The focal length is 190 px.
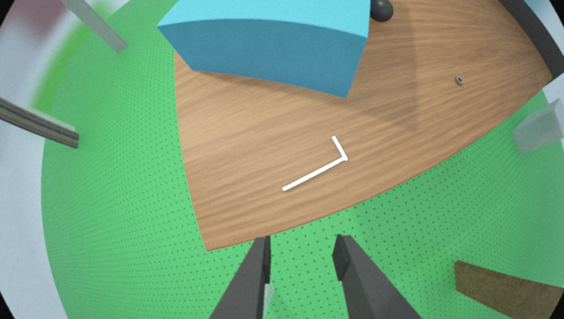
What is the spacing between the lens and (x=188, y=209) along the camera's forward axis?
3.520 ft

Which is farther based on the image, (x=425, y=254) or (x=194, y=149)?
(x=425, y=254)

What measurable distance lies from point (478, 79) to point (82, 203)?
2.689 meters

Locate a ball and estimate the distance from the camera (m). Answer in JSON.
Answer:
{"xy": [381, 10], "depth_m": 0.190}

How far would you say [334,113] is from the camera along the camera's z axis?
0.196m

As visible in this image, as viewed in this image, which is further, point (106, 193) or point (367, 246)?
point (106, 193)

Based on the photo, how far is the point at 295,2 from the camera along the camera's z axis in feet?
0.404

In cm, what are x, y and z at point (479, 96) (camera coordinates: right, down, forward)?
(31.0, -10.0, 17.8)

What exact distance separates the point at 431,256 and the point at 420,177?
51.7cm

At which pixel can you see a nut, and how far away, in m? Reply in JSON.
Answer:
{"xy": [458, 80], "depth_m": 0.181}

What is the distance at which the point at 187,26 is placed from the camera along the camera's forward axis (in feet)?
0.470

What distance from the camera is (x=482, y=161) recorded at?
2.946 feet

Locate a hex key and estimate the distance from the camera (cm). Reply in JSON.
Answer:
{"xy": [320, 169], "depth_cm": 18.0}

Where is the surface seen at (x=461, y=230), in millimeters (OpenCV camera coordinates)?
(1206, 475, 834)

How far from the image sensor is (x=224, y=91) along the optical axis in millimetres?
218

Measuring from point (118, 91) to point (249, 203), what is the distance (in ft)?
7.309

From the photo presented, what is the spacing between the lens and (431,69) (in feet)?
0.642

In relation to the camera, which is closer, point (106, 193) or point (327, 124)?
point (327, 124)

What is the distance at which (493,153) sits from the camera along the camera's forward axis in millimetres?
890

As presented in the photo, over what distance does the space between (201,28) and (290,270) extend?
1085mm
